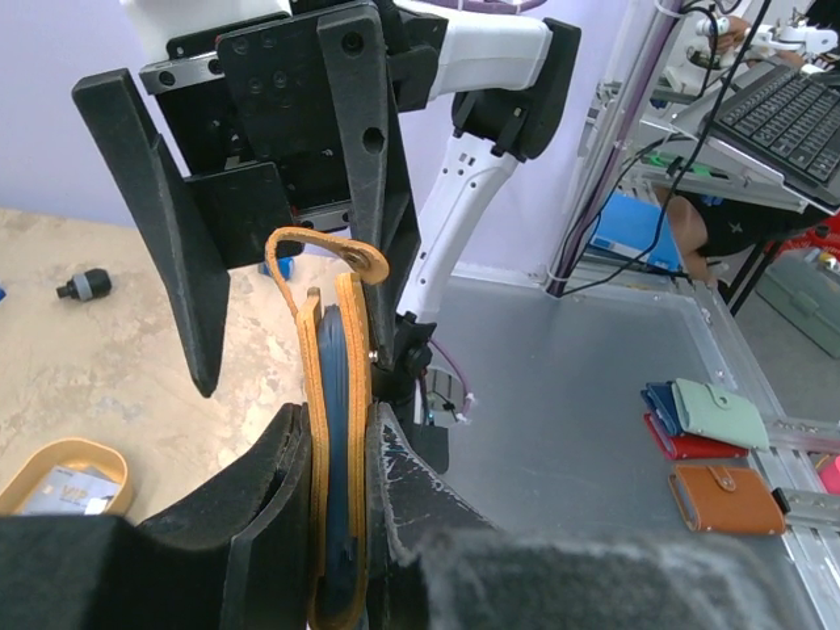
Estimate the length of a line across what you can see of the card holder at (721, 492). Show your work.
Physical span ≈ 11.1 cm
Opposite edges: (675, 498), (775, 502)
Apparent span = √((775 - 675)² + (502 - 498)²) = 100 px
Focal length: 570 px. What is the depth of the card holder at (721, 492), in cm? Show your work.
Depth = focal length · physical span / apparent span = 570 · 11.1 / 100 = 63.3 cm
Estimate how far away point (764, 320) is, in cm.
231.9
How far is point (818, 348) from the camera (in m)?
2.237
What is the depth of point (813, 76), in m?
0.728
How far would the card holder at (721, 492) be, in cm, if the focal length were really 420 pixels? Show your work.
Depth = focal length · physical span / apparent span = 420 · 11.1 / 100 = 46.6 cm
